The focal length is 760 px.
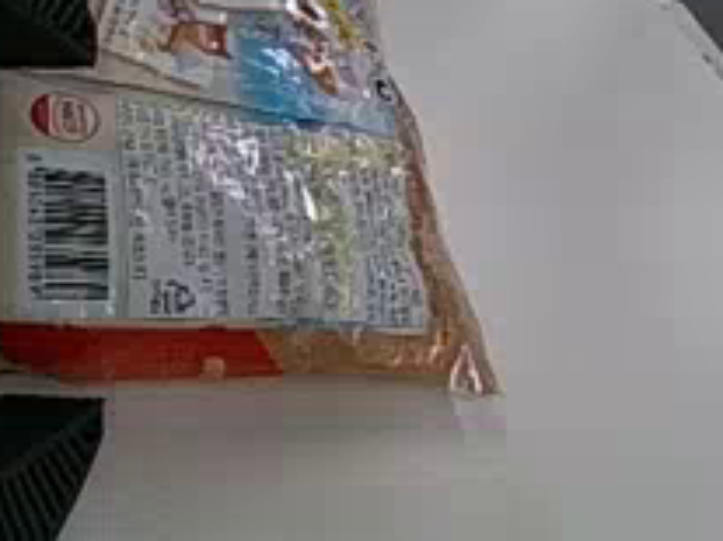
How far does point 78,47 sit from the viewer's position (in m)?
0.175

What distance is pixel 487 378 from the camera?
236 mm

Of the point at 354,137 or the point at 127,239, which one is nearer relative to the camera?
the point at 127,239

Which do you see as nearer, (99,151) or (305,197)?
(99,151)

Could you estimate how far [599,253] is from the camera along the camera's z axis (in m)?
0.331

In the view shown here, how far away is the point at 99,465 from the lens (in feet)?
0.614

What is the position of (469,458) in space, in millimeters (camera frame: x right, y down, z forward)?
(33, 58, 238)

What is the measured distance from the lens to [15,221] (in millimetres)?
164

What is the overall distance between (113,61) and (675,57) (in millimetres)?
423

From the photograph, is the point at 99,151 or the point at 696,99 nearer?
the point at 99,151

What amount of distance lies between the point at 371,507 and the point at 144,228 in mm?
99

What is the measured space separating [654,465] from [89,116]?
219 millimetres

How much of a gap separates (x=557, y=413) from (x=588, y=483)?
0.025m

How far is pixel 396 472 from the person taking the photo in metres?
0.223

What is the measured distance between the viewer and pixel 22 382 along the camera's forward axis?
0.186 m

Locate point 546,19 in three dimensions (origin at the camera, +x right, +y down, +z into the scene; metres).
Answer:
(0.112, -0.153, 0.451)

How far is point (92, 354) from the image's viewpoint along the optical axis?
6.89 inches

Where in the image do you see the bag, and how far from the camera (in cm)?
(225, 197), 19.3 cm
